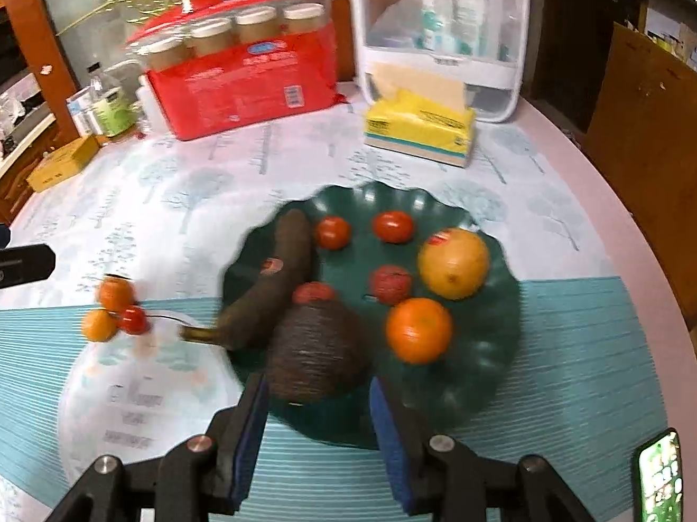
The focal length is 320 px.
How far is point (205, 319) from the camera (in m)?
0.268
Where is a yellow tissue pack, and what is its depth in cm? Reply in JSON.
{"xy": [407, 123], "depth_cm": 33.2}
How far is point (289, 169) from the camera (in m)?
0.373
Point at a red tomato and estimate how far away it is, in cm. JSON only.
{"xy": [392, 226], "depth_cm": 26.8}
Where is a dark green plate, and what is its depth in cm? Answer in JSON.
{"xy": [451, 388], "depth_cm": 19.4}
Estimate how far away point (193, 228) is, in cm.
33.5
